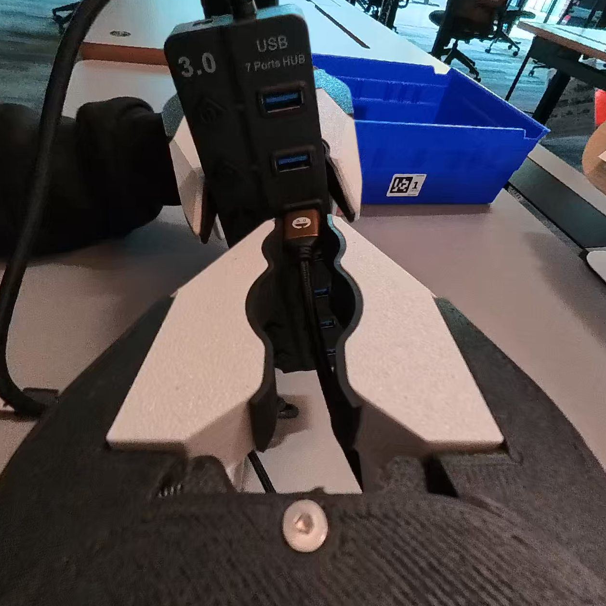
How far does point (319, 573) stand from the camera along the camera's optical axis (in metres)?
0.050

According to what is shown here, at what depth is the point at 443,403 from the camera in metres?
0.072

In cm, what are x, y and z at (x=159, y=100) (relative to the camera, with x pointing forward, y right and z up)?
(54.0, -21.2, 30.1)

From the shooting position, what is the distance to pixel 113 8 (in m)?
0.780

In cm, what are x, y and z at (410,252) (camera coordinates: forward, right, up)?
(38.7, 10.9, 5.4)

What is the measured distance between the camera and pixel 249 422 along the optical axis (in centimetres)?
7.4

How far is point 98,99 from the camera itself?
0.514 m

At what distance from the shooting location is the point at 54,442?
66 mm

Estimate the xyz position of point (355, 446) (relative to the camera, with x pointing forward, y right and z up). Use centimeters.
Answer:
(8.1, 1.1, -2.8)

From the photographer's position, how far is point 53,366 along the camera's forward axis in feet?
0.832

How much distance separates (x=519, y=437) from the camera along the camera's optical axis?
0.220 ft

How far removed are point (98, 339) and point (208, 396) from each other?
232mm

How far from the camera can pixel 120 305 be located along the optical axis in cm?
29.1
